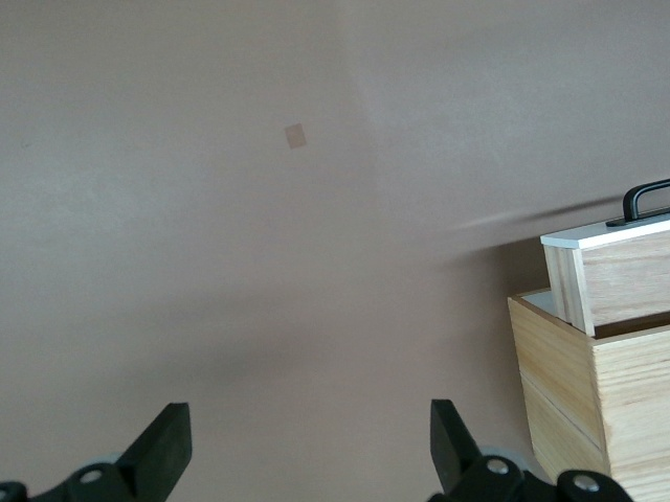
| lateral move to align with the drawer seen at x=612, y=274 (centimeters; use signs: + is right) | 31 |
| gripper advance to level with the drawer seen at x=612, y=274 (centimeters) | 28 |
